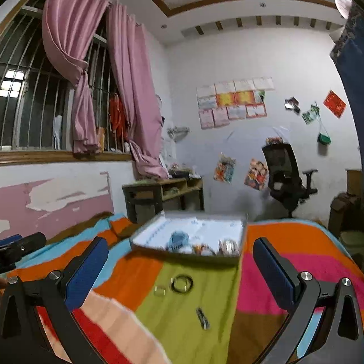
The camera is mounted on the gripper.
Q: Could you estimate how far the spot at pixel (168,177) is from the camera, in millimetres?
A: 1664 mm
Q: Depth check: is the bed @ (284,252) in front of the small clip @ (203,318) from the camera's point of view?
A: No
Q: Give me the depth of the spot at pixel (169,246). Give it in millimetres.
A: 465 mm
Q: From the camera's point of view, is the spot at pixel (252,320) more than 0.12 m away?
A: Yes
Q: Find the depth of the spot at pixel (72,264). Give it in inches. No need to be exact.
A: 3 in
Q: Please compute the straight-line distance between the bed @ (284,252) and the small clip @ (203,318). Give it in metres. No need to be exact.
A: 0.27 m
